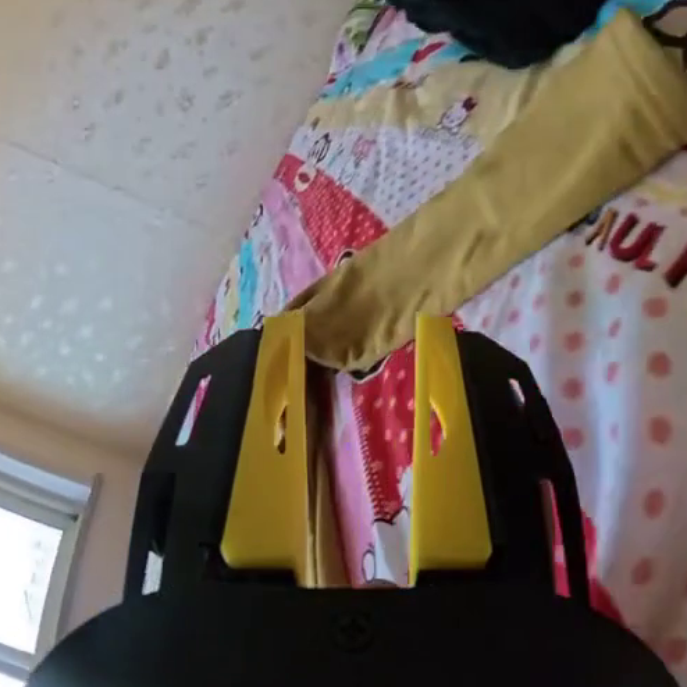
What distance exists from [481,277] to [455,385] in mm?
148

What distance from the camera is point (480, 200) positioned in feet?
0.778

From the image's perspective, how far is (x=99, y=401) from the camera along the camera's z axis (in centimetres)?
164.2

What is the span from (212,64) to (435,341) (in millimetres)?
1422

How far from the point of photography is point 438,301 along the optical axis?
253 millimetres

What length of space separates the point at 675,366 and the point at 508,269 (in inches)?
4.56

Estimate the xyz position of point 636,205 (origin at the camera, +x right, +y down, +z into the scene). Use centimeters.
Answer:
(12.9, -6.0, 13.5)

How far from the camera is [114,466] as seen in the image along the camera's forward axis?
5.508 feet

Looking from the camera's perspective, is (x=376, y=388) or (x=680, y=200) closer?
(x=680, y=200)

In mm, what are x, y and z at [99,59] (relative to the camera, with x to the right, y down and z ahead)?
(-832, -947, 945)

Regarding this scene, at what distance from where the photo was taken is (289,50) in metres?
1.097

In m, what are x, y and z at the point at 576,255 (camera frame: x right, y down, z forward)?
(0.108, -0.040, 0.158)

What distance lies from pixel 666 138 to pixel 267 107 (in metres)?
1.354

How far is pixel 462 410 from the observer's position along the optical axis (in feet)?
0.275

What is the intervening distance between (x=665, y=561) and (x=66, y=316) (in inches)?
71.63

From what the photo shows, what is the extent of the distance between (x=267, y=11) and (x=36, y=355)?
5.492 feet

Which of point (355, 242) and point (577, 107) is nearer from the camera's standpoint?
point (577, 107)

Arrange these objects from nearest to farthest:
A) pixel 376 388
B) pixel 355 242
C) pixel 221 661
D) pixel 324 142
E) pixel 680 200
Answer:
pixel 221 661, pixel 680 200, pixel 376 388, pixel 355 242, pixel 324 142

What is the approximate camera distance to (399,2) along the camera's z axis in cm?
30.1

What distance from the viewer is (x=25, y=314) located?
1.327m

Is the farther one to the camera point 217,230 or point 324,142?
point 217,230

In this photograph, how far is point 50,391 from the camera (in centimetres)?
154.5

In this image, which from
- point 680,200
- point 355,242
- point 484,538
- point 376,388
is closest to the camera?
point 484,538
